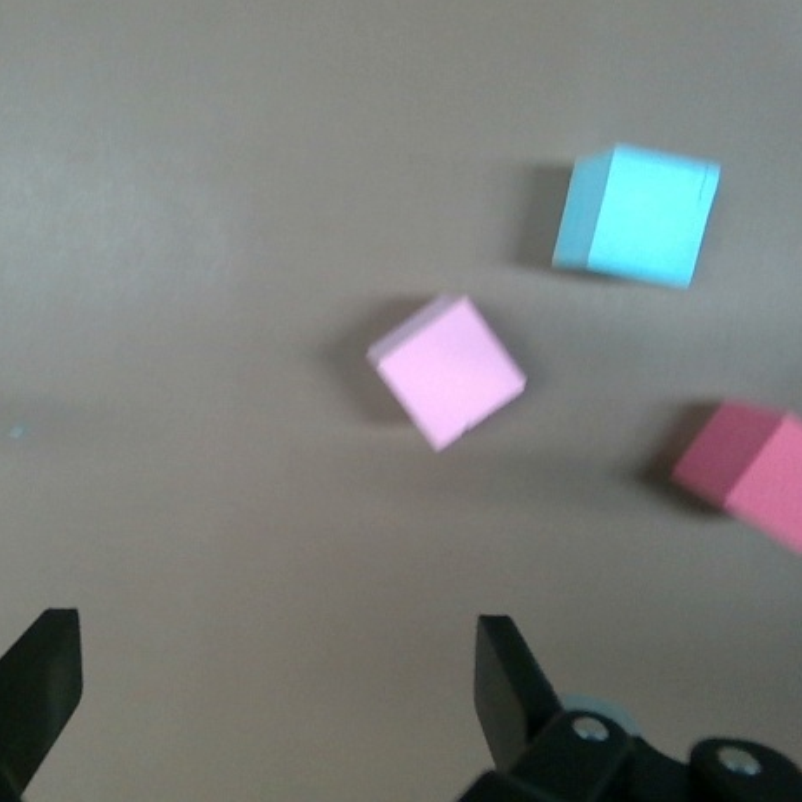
Which direction of camera yaw, right or left, would take the red block at (769, 474) farther from the middle of the image?
left
Of the blue block at (637, 214) or the red block at (769, 474), which one would someone be wrong to call the one on the right in this photo?
the blue block
If you push the blue block at (637, 214) sideways from its right side, as seen from the camera, does it move away from the gripper or toward the gripper?
toward the gripper
